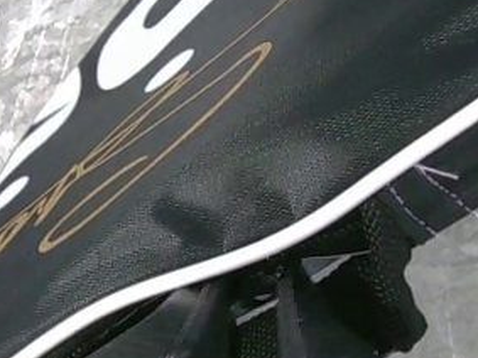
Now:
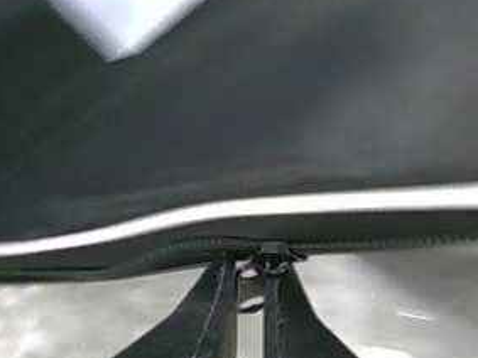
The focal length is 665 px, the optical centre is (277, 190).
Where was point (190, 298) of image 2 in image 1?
on the gripper
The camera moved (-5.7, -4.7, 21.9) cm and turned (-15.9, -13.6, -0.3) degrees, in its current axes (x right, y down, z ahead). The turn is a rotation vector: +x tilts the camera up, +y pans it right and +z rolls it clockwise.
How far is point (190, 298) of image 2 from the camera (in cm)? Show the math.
Match in image 1: it moves with the camera, so can't triangulate
Depth by eye ≈ 11.7 cm
